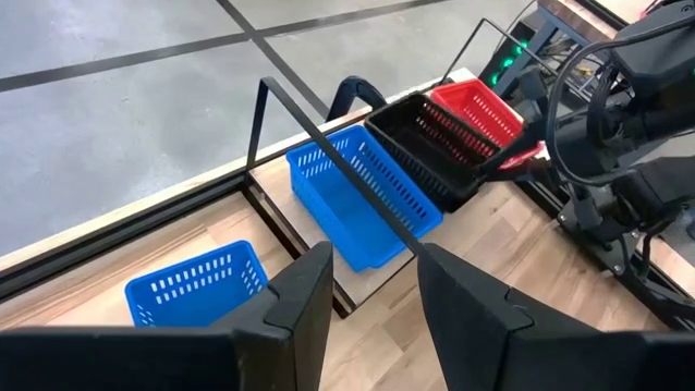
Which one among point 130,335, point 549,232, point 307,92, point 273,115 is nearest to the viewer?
point 130,335

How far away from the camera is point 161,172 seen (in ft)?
4.65

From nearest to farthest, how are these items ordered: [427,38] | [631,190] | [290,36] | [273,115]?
[631,190], [273,115], [290,36], [427,38]

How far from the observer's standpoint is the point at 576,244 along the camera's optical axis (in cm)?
59.1

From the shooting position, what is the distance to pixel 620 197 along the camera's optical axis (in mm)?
526

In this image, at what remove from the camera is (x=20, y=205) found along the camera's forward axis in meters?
1.19

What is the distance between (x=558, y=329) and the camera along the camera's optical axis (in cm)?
5.7

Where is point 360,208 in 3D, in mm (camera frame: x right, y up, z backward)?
(15, -16, -434)

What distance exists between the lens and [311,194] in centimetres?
37.6

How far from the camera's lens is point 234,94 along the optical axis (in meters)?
1.80

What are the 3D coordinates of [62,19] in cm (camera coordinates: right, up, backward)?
(-140.0, 86.8, -173.3)

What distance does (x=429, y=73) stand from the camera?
8.115 ft

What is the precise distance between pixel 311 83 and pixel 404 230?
190.9 centimetres

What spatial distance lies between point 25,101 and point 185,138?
61.8cm

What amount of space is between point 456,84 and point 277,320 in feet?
1.84

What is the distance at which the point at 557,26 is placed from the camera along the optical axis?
1.48 m

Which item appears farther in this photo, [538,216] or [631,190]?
[538,216]

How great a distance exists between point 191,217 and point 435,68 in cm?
246.6

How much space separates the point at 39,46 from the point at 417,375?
2.10 metres

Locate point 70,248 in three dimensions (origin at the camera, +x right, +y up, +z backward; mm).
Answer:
(-278, -53, -351)

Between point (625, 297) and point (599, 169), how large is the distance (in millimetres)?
336

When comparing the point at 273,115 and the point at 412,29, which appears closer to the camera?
the point at 273,115

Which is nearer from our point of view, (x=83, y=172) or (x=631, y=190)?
(x=631, y=190)
